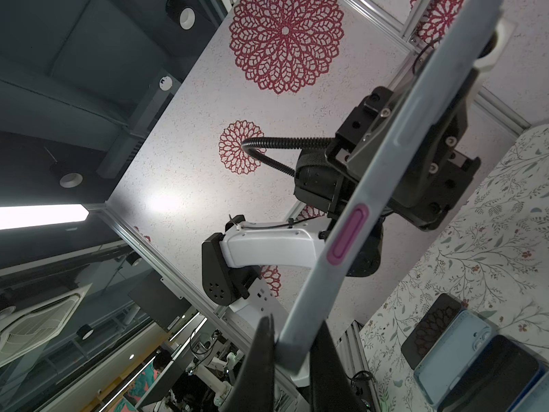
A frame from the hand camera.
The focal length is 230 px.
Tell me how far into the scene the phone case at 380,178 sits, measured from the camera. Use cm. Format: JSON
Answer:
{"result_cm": 7.7}
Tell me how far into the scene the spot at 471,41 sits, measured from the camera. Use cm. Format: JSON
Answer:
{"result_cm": 7.0}
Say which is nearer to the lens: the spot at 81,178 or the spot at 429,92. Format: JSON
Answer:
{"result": "spot at 429,92"}
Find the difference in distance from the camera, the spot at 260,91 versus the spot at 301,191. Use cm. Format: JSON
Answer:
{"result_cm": 48.8}
